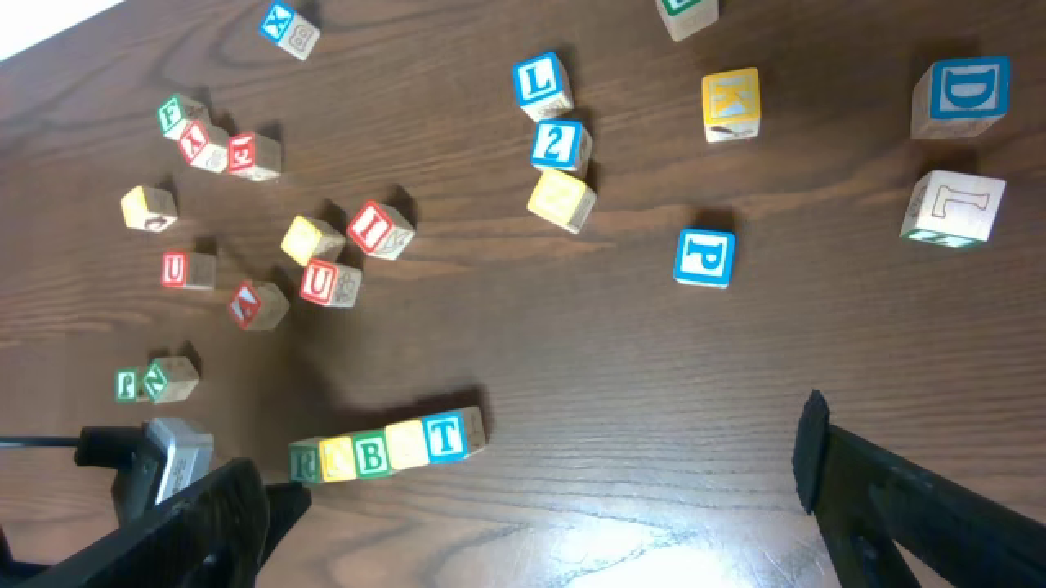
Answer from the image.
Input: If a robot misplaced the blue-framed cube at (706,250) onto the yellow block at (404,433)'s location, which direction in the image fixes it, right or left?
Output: right
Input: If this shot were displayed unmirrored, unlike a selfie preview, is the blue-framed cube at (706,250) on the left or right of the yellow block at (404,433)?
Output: right
